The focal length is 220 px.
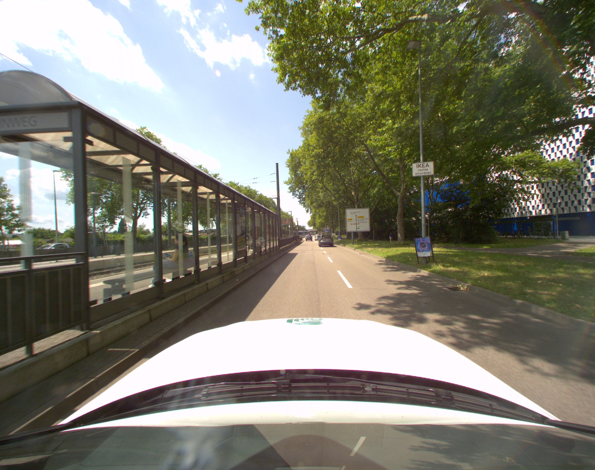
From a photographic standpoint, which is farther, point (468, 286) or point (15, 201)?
point (15, 201)

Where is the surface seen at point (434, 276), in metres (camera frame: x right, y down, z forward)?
(4.71, 1.51, 7.88)

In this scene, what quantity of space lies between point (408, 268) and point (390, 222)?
145ft

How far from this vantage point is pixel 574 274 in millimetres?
6511

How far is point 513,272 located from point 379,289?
4346 millimetres

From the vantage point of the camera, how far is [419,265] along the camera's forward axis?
947 centimetres

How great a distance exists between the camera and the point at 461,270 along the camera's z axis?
7.66 meters

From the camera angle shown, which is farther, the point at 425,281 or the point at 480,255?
the point at 480,255

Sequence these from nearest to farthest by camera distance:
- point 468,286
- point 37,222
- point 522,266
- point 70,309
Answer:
point 70,309, point 37,222, point 468,286, point 522,266

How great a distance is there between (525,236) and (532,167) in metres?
15.9

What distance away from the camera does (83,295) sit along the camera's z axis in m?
2.77

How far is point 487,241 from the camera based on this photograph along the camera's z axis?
86.2ft

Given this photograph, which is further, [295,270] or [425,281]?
[295,270]

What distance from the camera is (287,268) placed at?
33.3 ft

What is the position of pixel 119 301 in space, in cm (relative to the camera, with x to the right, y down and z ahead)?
(-272, 100, 333)

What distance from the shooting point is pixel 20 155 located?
11.8 ft

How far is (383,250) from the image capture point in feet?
55.4

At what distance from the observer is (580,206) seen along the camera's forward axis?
27.9m

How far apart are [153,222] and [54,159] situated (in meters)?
2.10

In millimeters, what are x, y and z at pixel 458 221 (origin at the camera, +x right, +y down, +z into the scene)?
(19412, -1499, 27579)

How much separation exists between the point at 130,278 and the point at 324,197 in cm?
4093

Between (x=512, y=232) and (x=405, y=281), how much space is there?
146 feet

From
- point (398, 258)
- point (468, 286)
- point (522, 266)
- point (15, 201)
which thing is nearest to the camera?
point (468, 286)
